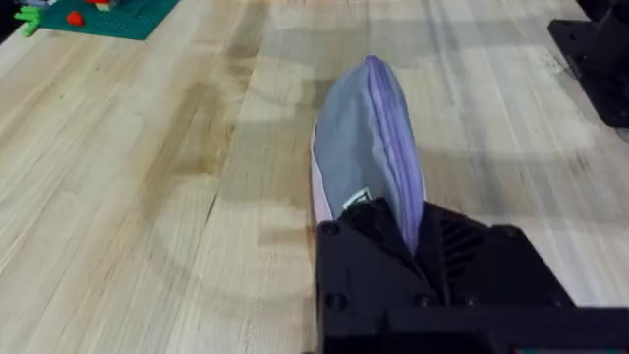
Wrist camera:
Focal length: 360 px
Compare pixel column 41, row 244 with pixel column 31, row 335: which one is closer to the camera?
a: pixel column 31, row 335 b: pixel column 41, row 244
a

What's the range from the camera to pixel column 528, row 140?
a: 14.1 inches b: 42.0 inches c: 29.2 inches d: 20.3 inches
a

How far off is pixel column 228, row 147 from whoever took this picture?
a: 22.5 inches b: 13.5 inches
b

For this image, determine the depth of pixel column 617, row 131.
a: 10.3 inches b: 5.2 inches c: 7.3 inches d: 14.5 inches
d

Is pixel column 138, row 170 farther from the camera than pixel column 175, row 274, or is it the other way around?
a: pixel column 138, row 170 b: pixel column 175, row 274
a

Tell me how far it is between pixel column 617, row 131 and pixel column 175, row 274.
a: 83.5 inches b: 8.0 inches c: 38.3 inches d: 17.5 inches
d

